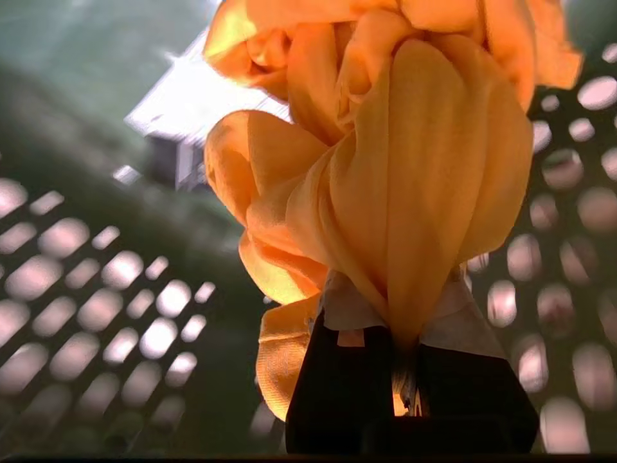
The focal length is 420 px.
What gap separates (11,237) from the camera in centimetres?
25.8

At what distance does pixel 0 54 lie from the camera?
0.251m

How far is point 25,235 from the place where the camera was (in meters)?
0.260

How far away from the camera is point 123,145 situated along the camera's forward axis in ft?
0.964

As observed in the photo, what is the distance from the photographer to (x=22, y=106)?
0.266m

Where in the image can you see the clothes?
(388, 193)

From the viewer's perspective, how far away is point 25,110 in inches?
10.53

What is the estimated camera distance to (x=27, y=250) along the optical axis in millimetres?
260
